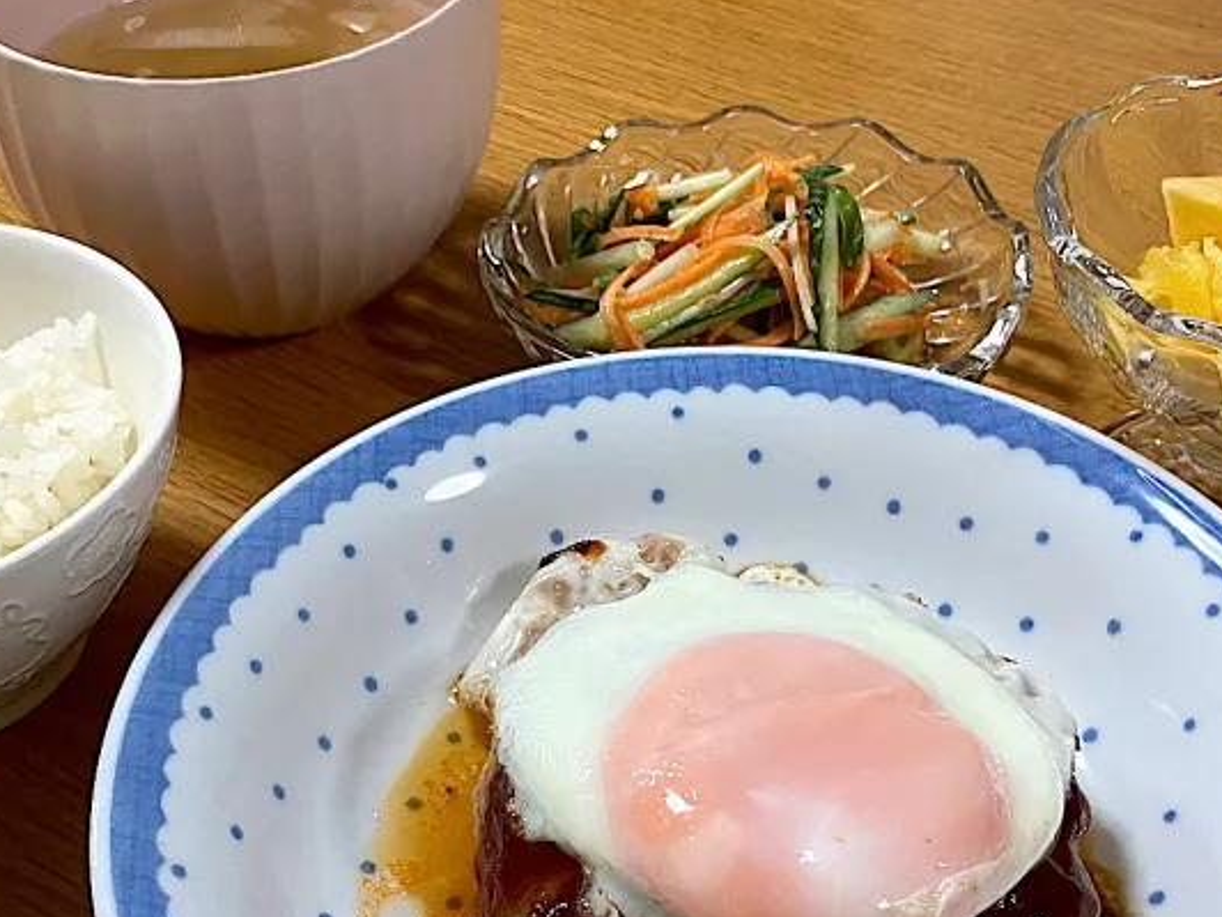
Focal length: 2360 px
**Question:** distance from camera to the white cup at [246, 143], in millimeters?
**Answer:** Approximately 467 mm.

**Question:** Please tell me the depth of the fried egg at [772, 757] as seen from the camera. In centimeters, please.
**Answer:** The camera is 37.8 cm from the fried egg at [772, 757].

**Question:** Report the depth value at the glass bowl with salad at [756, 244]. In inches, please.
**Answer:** Roughly 19.7 in.

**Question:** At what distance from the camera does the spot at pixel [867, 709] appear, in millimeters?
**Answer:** About 383 mm from the camera.

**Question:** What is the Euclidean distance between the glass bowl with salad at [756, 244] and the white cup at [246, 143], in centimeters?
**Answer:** That's roughly 11.0 cm.

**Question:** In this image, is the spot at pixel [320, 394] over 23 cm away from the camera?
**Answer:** yes

